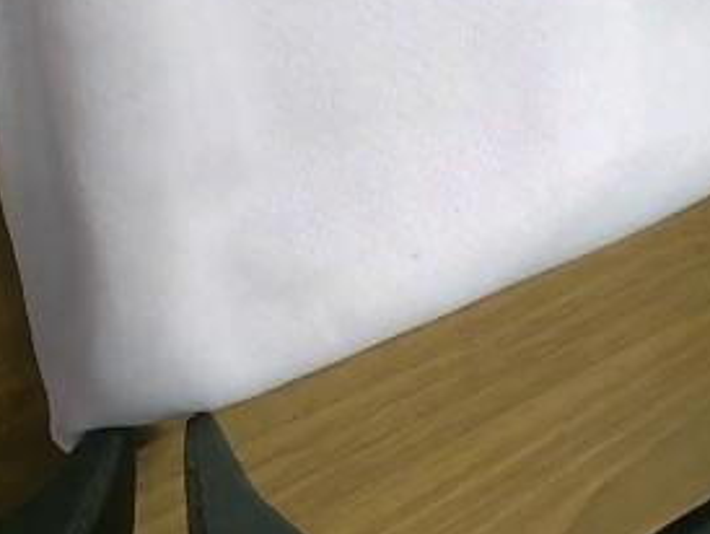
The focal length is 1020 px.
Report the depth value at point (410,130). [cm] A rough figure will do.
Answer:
15 centimetres.
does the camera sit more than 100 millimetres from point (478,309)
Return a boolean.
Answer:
True
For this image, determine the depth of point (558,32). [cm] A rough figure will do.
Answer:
17 centimetres.
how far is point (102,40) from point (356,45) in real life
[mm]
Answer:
39 millimetres.
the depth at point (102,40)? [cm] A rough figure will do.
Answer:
11 centimetres.
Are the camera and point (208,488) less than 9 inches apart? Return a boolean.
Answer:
True
